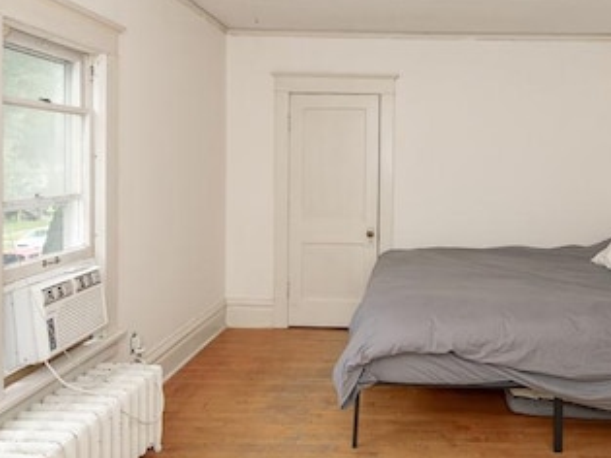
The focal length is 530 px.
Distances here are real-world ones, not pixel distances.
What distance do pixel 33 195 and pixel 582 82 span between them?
3907 millimetres

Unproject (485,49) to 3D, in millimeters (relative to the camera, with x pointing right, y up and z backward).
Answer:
(1515, 1505, -4144)

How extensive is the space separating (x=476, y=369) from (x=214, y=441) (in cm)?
133

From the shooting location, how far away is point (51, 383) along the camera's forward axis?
251cm

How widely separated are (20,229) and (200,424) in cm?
133

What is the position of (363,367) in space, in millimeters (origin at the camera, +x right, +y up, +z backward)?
(298, -647, -2597)

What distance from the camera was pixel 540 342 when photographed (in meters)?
2.44

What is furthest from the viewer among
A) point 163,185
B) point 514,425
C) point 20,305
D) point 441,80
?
point 441,80

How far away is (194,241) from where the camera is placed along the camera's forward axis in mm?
4045

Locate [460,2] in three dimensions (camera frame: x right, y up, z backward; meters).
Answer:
(1.03, 1.51, -3.29)

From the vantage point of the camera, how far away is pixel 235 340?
14.5 ft

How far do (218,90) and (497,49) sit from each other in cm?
232

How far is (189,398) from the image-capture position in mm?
3379

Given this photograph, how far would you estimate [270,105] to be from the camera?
4.55 meters

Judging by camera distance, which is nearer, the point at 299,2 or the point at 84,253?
the point at 84,253

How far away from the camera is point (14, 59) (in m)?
2.39

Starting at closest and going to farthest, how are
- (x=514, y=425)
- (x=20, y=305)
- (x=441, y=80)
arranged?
(x=20, y=305) < (x=514, y=425) < (x=441, y=80)

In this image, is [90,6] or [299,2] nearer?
[90,6]

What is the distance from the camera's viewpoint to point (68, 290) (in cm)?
253

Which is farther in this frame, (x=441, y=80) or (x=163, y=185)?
(x=441, y=80)

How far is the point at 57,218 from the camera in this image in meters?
2.75

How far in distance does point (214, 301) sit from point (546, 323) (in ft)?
9.02

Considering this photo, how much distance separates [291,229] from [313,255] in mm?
281
